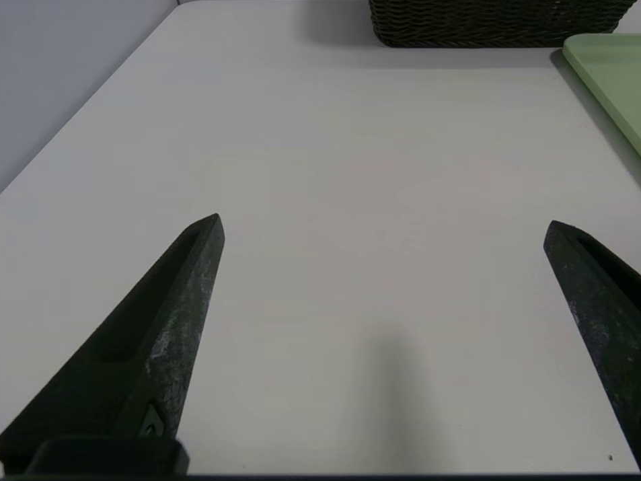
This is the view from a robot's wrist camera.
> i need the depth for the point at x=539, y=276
21.6 cm
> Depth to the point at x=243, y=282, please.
22.8 cm
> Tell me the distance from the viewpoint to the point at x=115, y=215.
27.6 cm
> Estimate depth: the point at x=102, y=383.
7.2 cm
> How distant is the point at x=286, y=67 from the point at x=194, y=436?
34.3 cm
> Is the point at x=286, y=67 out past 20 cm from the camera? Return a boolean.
true
